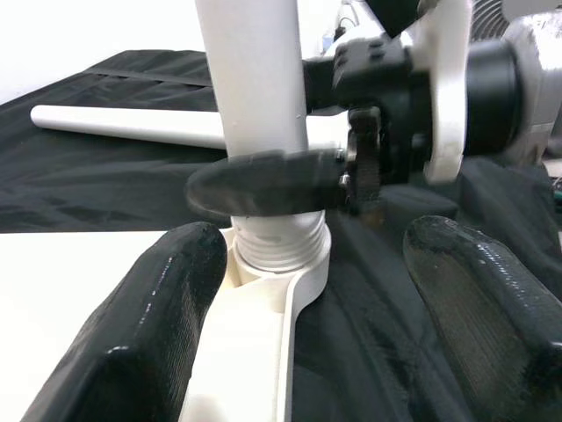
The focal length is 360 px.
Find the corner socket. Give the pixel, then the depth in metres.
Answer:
(312,280), 0.212 metres

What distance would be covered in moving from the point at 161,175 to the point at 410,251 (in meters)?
0.285

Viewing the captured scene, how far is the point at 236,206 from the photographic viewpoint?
17.1 cm

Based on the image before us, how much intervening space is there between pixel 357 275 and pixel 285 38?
5.96 inches

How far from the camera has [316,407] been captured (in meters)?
0.174

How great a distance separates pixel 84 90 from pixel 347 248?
1.684 feet

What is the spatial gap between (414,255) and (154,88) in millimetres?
568

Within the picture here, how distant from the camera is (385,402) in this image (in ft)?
0.571

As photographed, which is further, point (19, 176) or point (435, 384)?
point (19, 176)

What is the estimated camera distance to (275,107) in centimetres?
15.6

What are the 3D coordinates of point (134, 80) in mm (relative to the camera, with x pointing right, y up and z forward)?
(-249, 218, 596)

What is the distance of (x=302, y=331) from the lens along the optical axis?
0.210 meters

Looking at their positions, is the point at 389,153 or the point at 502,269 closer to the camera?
the point at 502,269

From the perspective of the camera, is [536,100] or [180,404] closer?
[180,404]

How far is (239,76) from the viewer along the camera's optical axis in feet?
0.498

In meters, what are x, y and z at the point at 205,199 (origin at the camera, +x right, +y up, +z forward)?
(-0.039, 0.006, 0.176)

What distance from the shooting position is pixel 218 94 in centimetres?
16.2

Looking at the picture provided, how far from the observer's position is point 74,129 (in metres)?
0.428
